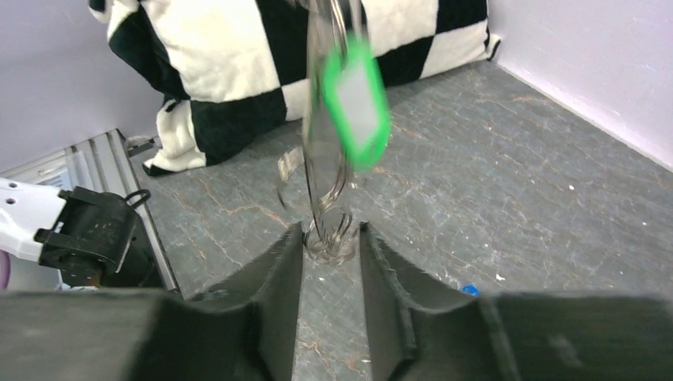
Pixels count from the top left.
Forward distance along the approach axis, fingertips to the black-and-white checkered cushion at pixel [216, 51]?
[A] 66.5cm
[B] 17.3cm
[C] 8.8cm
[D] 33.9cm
D
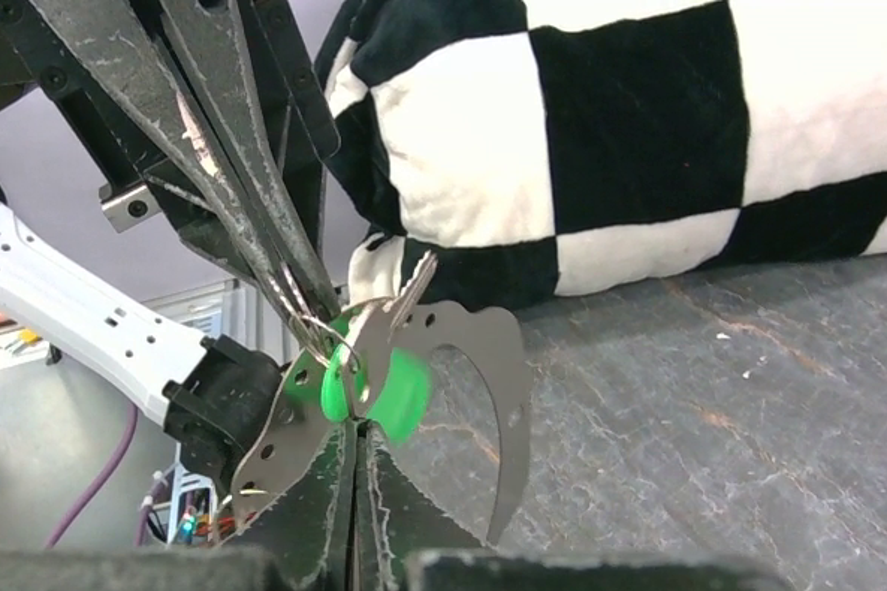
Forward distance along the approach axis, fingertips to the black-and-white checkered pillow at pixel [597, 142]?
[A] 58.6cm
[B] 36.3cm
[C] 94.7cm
B
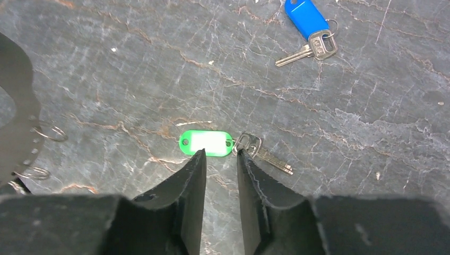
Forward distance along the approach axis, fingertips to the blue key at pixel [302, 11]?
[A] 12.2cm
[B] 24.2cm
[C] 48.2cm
A
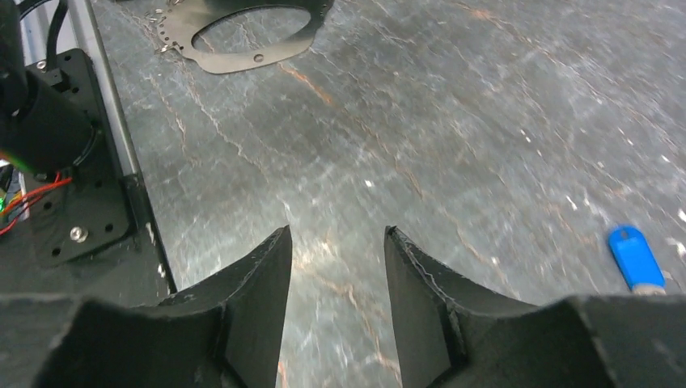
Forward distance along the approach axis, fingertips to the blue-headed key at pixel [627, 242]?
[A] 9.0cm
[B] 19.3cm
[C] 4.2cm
C
